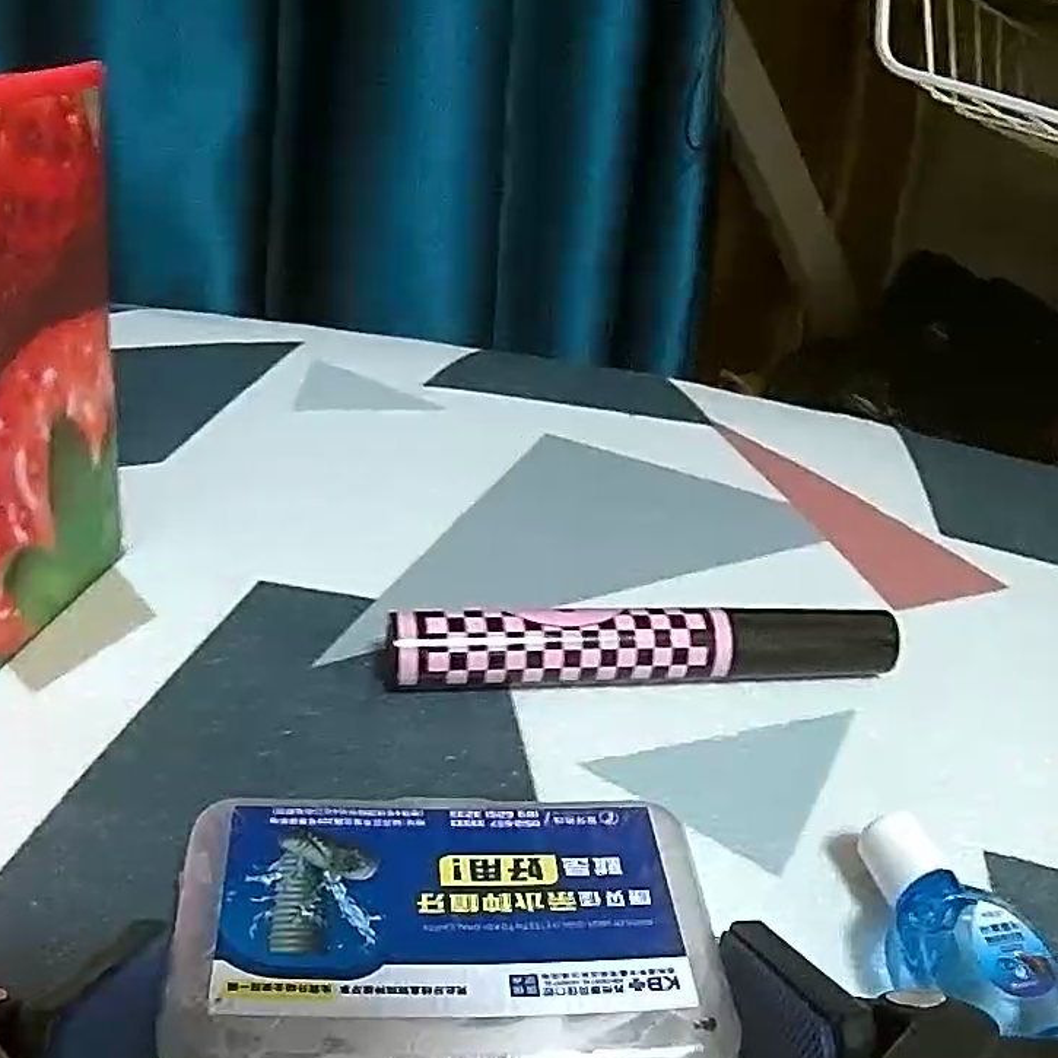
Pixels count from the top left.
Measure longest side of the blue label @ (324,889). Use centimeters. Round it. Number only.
5

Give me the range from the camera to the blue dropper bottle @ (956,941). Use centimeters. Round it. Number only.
17

